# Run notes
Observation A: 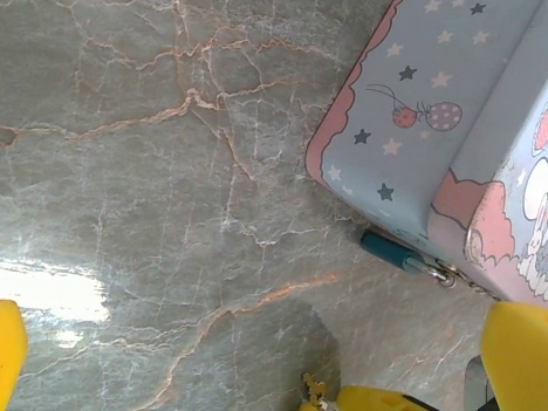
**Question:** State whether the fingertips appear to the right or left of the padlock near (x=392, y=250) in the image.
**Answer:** left

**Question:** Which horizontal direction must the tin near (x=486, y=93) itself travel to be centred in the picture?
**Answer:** left

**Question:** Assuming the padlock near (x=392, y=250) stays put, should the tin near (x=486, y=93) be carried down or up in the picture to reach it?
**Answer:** down

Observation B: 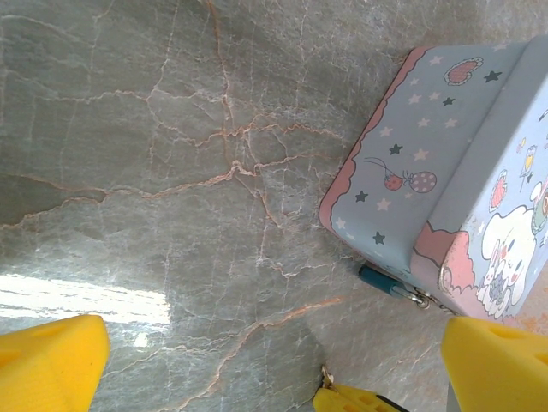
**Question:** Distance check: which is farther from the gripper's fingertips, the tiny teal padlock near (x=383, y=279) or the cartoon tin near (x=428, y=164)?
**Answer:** tiny teal padlock

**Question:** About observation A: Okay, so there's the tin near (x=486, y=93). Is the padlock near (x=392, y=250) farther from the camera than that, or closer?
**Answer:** farther

